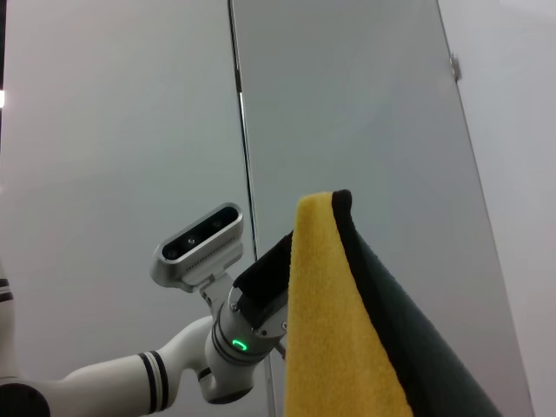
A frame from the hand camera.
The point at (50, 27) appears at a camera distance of 89.0 centimeters.
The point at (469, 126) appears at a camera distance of 94.8 centimeters.
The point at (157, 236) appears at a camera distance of 80.4 centimeters.
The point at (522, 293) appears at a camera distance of 83.6 centimeters.
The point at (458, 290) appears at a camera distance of 85.1 centimeters.
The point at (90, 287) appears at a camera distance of 76.7 centimeters.
